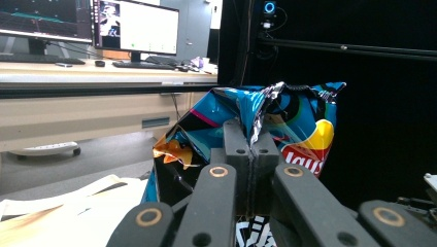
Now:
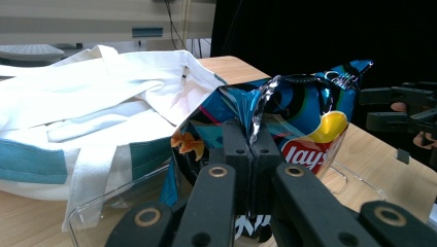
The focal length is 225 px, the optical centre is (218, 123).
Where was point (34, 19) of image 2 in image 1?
[57, 122]
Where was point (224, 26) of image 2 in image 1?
hidden
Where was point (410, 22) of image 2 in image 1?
[392, 104]
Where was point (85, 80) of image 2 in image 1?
[114, 215]
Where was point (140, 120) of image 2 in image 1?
out of view
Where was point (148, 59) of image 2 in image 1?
hidden
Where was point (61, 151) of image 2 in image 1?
out of view
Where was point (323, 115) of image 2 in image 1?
moved
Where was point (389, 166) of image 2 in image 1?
out of view
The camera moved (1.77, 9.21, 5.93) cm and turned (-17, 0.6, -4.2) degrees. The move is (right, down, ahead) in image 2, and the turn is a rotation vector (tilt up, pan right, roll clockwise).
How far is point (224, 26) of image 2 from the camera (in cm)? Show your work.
In image 1: hidden, so can't triangulate
Depth ≈ 147.5 cm
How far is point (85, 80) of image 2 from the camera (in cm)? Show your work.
In image 1: (114, 215)
Lens distortion: small
Corrected for the turn = (114, 215) rotated by (17, -0.6, 4.2) degrees = (114, 137)
Parallax in y = 137 − 80 = 57 px
Pixels from centre = 137 − 123 = 14 px
Depth = (focal length × move down − pixels from centre × move ahead) / parallax = (225 × 9.21 − 14 × 5.93) / 57 = (2072.25 − 83.02) / 57 = 1989.23 / 57 = 34.9 cm
